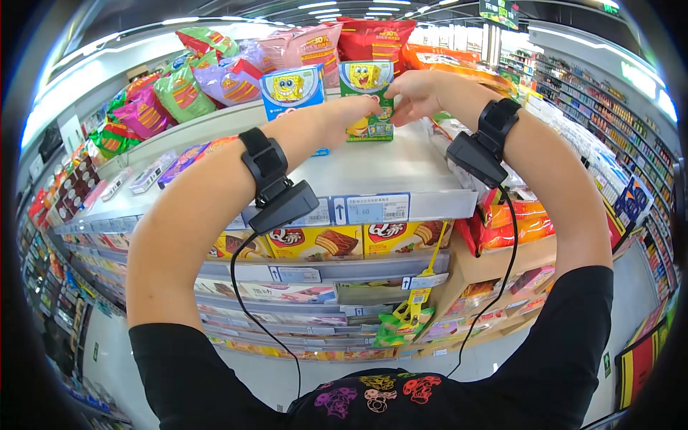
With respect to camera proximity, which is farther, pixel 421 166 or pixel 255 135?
pixel 421 166

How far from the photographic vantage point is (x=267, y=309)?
1.970ft

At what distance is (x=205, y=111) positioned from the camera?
0.53 meters

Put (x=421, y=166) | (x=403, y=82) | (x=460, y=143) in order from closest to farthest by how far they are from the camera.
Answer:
(x=460, y=143), (x=403, y=82), (x=421, y=166)

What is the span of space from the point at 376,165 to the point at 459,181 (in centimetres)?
13.3

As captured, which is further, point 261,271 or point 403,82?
point 261,271

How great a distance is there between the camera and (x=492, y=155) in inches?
7.69

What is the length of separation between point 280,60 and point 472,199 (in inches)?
19.83

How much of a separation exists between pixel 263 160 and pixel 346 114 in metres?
0.12

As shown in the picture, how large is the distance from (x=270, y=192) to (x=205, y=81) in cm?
55.4

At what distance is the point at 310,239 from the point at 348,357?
1026 mm

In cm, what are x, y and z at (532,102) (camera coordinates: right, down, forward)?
(305.9, -190.5, 242.8)

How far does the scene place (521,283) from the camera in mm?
486

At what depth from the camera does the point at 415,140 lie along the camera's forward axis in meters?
0.40

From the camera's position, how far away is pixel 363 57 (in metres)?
0.44

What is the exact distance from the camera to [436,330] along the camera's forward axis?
0.58 m

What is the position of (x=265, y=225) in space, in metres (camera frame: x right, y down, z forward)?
(-0.080, 0.010, 0.195)

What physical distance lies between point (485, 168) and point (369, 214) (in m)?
0.15

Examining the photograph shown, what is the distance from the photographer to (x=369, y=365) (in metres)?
1.15

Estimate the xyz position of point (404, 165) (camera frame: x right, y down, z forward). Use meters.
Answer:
(0.084, -0.078, 0.340)

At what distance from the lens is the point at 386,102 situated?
0.35 metres

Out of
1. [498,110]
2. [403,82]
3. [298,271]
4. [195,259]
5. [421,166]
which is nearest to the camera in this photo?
[195,259]

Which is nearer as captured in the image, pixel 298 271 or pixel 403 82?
pixel 403 82
